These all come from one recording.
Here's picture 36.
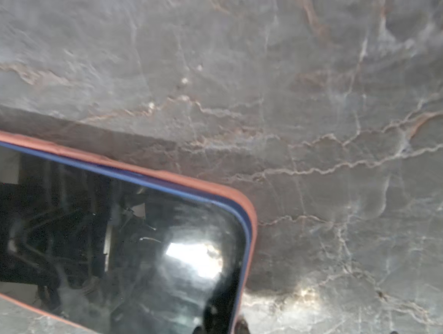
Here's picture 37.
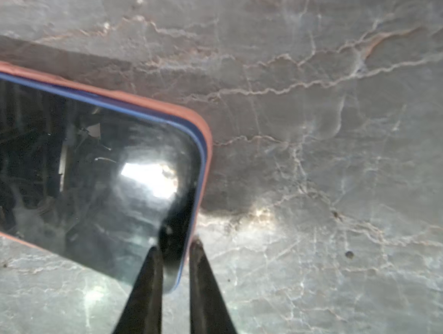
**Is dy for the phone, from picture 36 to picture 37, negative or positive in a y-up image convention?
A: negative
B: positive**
B

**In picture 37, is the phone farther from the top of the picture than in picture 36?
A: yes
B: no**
B

